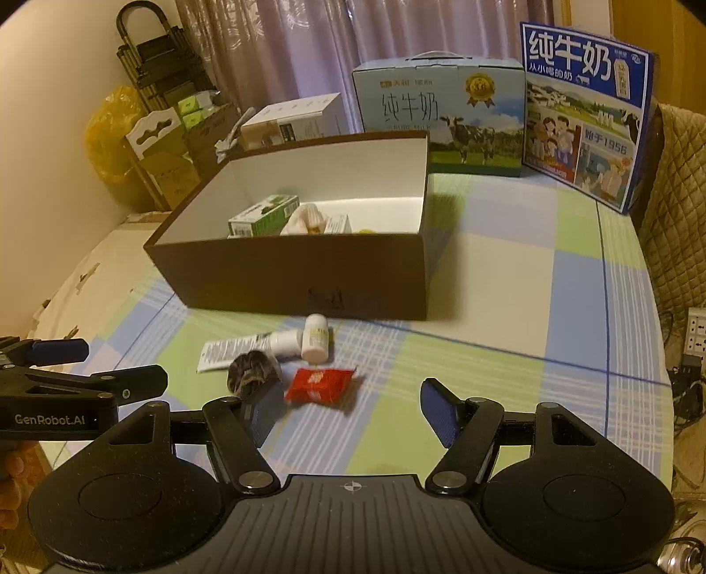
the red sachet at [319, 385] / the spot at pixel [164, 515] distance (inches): 9.8
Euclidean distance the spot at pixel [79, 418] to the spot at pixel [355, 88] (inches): 22.0
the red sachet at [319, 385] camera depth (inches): 11.4
